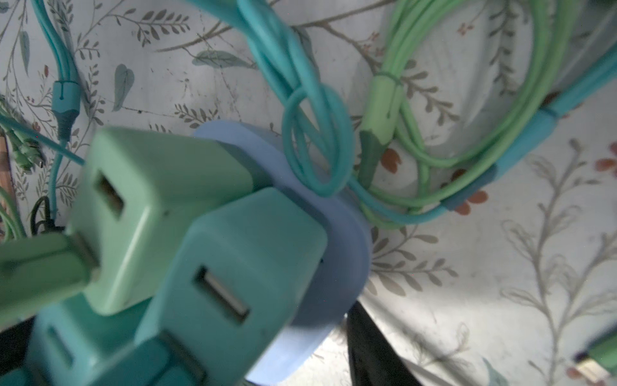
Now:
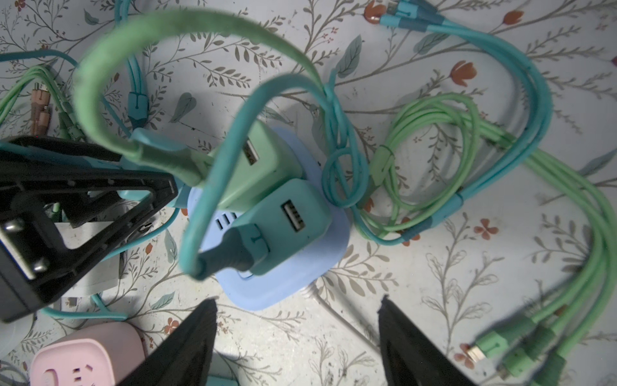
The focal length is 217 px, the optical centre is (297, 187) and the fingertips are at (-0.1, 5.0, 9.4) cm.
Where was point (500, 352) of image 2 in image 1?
out of view
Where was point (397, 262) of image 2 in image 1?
[452, 242]
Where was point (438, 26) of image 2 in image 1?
out of view
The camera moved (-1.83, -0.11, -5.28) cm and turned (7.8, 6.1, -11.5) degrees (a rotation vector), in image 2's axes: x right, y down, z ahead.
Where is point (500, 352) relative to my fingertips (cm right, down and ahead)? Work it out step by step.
Same point in image 1: out of view, so can't triangulate
Depth ≈ 12.9 cm
Right of the camera ≈ 12.1 cm
Down from the camera ≈ 9.2 cm
From the fingertips = (right, down, depth) − fingertips = (12.1, 9.2, 12.9) − (-0.1, 5.0, 9.4) = (12.2, 4.2, 3.5) cm
Between the fingers? no
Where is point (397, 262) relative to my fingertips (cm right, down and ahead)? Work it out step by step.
Same point in image 1: (452, 242)
Lens distortion: small
With the camera's turn undone = (452, 242) rotated by (-7.8, -6.1, 11.5) degrees = (410, 298)
Parallax in y = 298 − 262 = 36 px
Pixels from centre = 298 − 187 = 111 px
Depth = (focal length × move down − pixels from centre × move ahead) ÷ parallax = (217 × (-0.11) − 111 × (-5.28)) ÷ 36 = (-23.87 − (-586.08)) ÷ 36 = 562.21 ÷ 36 = 15.6 cm
Right of the camera ≈ 7.2 cm
Down from the camera ≈ 5.1 cm
From the fingertips = (right, down, depth) − fingertips = (7.2, 5.1, 15.6) − (-0.1, 5.0, 9.4) = (7.3, 0.1, 6.2) cm
Between the fingers? no
